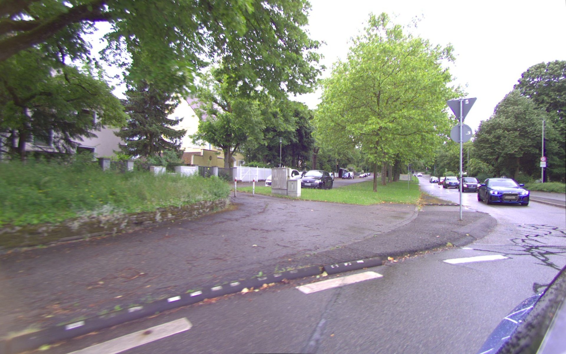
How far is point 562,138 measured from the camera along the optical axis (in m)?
40.3

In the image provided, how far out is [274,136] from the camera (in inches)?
1614

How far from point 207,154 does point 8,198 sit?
28729mm

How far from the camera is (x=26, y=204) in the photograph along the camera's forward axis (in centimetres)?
513

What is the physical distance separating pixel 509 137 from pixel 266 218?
4610cm

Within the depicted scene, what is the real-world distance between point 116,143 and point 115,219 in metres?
20.8

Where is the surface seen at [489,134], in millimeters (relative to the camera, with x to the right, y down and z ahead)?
(30651, -5550, 42603)

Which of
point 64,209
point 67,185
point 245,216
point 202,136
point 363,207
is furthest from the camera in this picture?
point 202,136

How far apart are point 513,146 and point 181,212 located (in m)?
48.3

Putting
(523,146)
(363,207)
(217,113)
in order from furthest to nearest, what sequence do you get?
(523,146)
(217,113)
(363,207)

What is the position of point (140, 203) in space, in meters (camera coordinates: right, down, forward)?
(-3.26, 0.68, 6.88)

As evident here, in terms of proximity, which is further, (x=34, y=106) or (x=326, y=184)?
(x=326, y=184)

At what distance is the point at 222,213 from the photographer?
910cm

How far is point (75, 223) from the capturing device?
18.0 ft

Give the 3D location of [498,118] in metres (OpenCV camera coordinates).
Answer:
(32.25, -7.79, 43.14)

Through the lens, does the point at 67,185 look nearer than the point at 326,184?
Yes

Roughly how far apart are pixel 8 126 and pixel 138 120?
33.3ft

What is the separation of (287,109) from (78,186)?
518 cm

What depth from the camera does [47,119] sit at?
43.0 ft

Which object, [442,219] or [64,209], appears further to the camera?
[442,219]

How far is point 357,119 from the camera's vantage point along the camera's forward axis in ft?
69.5

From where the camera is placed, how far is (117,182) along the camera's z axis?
7.43m

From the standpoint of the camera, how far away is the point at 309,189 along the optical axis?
18.6 metres
